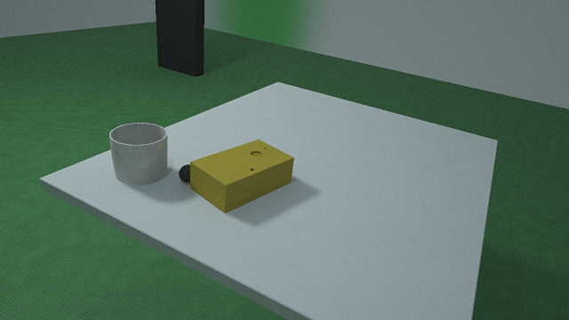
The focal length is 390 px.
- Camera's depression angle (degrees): 27
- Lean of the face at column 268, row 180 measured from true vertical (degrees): 0
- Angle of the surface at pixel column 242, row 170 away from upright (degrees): 90
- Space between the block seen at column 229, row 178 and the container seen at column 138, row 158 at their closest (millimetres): 74
